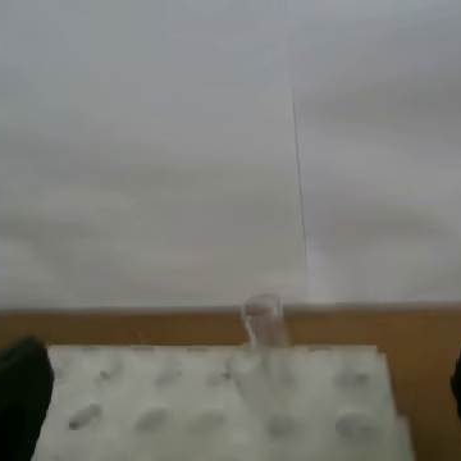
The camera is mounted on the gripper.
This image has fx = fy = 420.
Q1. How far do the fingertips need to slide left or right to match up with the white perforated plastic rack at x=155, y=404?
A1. 4.6 cm to the left

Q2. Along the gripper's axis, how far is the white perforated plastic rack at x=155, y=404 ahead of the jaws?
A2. Approximately 6.0 cm

